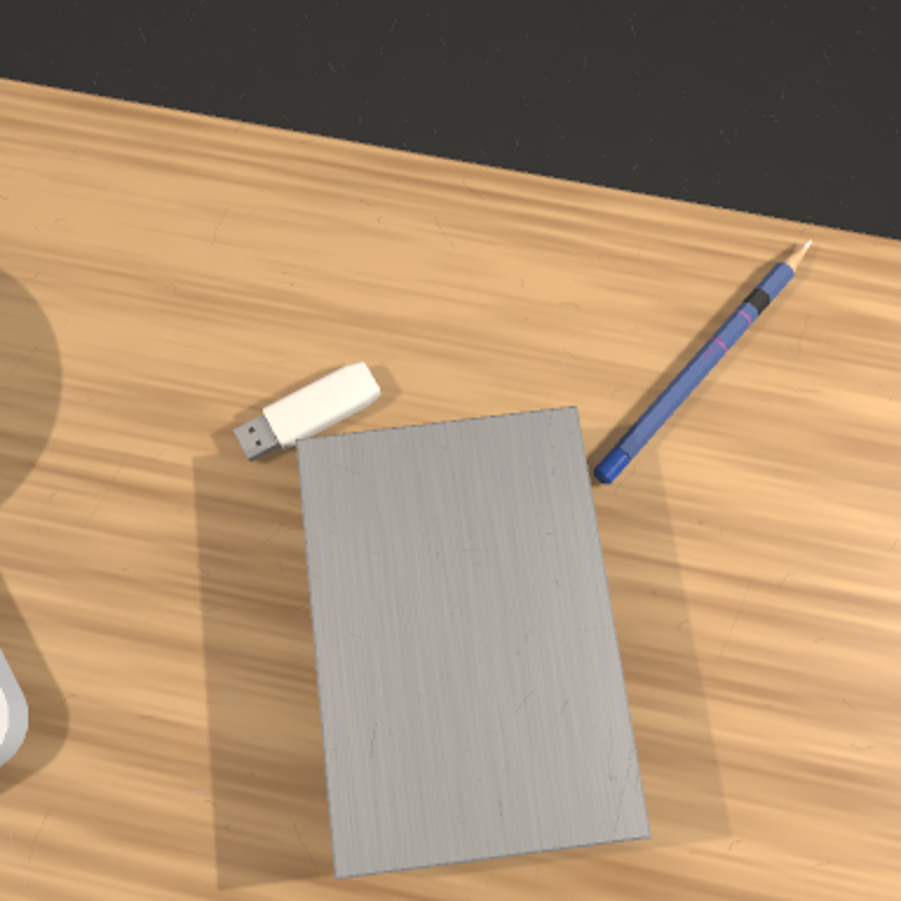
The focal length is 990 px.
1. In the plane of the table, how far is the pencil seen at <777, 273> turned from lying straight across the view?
~48°
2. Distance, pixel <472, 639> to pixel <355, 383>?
~9.9 cm
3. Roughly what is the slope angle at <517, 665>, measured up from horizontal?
~0°
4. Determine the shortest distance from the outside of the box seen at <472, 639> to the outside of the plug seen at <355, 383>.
~0.6 cm
